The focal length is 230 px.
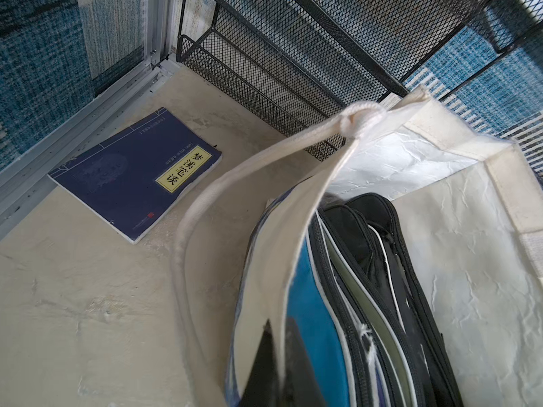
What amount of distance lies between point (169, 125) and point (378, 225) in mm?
367

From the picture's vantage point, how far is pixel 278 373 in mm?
66

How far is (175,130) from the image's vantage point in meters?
0.404

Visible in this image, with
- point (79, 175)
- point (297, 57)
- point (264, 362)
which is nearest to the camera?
point (264, 362)

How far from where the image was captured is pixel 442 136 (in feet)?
0.654

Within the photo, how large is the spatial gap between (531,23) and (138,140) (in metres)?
0.601

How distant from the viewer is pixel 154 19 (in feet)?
1.322

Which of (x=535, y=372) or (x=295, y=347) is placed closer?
(x=295, y=347)

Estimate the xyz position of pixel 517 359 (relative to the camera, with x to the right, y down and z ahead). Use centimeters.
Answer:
(23.2, 13.8, 20.5)

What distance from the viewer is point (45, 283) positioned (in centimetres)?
26.4

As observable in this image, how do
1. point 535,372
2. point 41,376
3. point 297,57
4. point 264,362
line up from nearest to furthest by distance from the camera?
point 264,362
point 535,372
point 41,376
point 297,57

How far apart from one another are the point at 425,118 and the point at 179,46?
479 millimetres

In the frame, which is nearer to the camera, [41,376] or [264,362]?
[264,362]

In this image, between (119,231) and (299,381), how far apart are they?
0.316 m

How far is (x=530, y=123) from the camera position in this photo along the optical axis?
38.4 cm

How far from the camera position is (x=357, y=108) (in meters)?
0.106

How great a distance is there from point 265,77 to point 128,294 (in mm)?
423

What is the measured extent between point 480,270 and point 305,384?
273 mm

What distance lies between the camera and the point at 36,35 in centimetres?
25.6

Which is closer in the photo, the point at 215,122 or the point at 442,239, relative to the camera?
the point at 442,239

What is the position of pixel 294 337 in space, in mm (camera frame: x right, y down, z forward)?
(8, 41, 74)

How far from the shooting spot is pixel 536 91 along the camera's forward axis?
351 mm

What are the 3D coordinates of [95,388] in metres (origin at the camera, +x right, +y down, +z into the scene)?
(-0.181, 0.179, 0.249)
